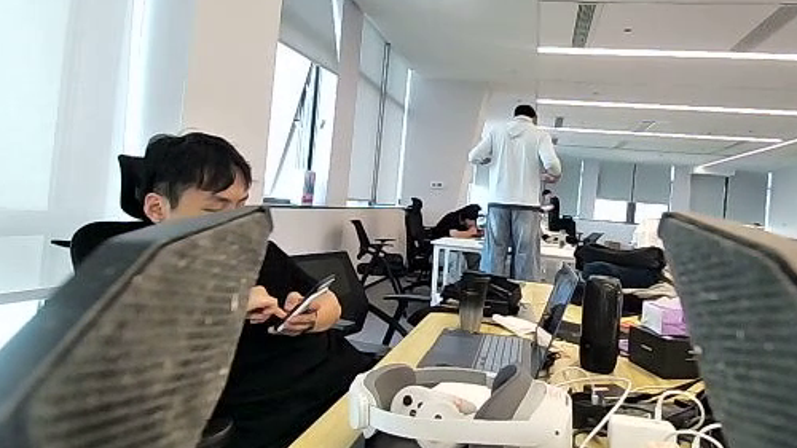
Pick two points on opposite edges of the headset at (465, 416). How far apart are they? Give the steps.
True span: about 28.3 cm
Endpoints: (350, 409), (571, 423)
Span in pixels = sqrt((571 - 350)^2 + (423 - 409)^2) = 221 px
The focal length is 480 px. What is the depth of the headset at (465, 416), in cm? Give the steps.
Distance from the camera = focal length * true span / span in pixels = 480 * 28.3 / 221 = 61.5 cm
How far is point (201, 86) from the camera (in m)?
1.446
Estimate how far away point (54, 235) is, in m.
1.340
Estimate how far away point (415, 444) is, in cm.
65.8
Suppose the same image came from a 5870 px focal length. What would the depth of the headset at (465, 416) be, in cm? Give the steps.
Distance from the camera = focal length * true span / span in pixels = 5870 * 28.3 / 221 = 751.7 cm
